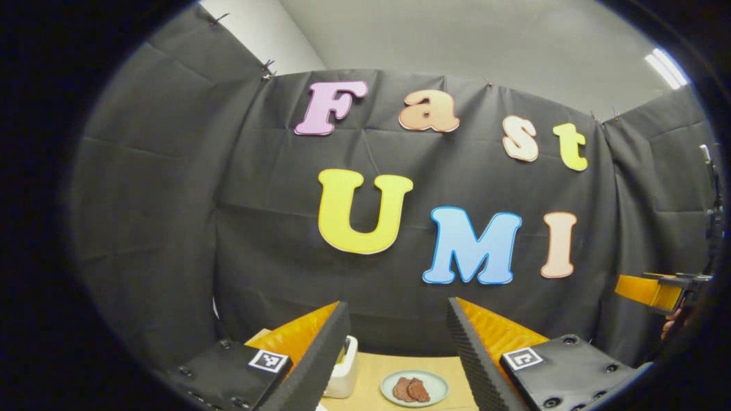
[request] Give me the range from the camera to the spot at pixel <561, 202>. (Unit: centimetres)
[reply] Looks like 53.0 cm.
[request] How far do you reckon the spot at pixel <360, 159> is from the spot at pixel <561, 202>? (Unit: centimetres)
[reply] About 71.9 cm, straight-line.
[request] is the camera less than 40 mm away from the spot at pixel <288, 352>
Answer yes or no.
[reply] no
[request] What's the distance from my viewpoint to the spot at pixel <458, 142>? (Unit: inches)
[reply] Approximately 25.9 in.
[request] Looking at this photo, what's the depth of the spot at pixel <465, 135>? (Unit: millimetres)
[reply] The depth is 657 mm.
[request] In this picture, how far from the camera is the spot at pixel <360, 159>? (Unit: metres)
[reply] Depth: 0.716 m.
